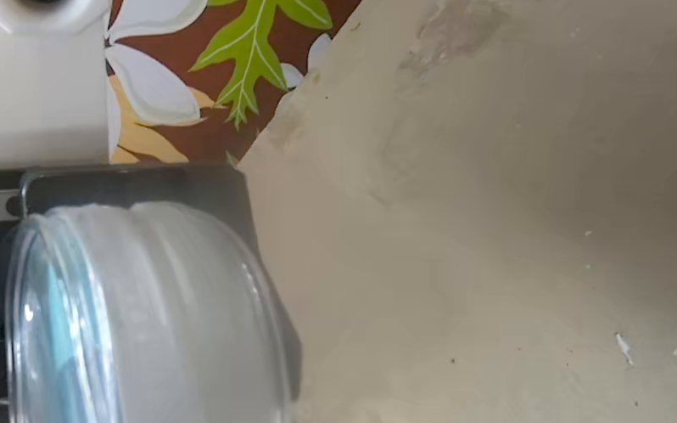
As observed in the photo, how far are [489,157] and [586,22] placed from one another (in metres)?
0.10

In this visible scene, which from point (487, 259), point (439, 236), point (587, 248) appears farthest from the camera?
point (439, 236)

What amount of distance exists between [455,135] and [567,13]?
0.10 meters

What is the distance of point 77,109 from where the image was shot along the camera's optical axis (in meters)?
0.17

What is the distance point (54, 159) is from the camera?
0.17 m

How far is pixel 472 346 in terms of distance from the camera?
1.345 ft

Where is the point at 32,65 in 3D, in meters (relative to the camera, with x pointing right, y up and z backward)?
(-0.086, 0.041, -0.152)

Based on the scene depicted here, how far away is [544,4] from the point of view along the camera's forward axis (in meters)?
0.51

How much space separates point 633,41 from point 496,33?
10.0cm

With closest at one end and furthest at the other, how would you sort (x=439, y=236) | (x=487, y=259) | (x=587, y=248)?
(x=587, y=248) → (x=487, y=259) → (x=439, y=236)

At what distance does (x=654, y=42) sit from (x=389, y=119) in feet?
0.59

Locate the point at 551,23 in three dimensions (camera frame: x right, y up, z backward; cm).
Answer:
(13.8, 12.1, -49.7)

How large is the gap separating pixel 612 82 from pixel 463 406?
0.695 feet

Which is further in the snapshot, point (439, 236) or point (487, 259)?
point (439, 236)

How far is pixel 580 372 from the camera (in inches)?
14.50

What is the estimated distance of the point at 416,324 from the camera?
0.44 meters

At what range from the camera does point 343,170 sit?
0.56m

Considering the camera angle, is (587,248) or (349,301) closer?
(587,248)

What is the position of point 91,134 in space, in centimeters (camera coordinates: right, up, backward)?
(-7.8, 2.4, -17.3)

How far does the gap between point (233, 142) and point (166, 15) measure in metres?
0.17

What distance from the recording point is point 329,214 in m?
0.55

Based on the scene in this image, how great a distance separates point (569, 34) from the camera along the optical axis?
483 mm
